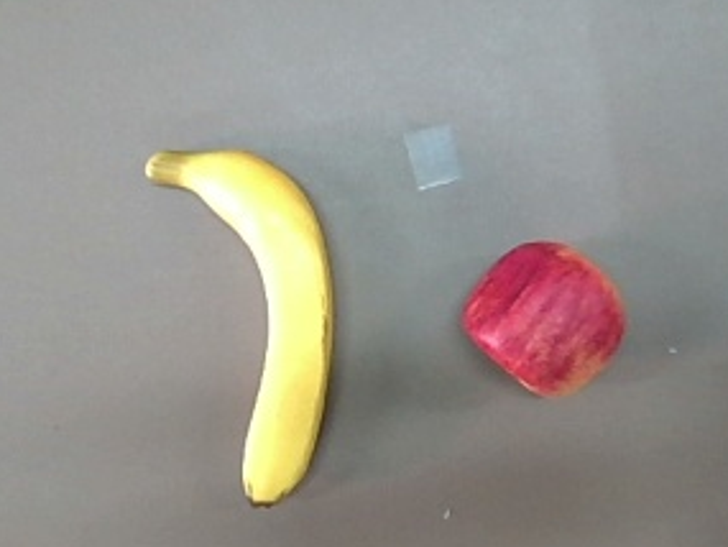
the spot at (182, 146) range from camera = 52.6 cm.
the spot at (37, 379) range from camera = 54.1 cm.
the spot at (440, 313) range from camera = 52.4 cm.
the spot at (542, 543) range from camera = 52.9 cm.
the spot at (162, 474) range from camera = 54.0 cm.
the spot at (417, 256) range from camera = 52.2 cm.
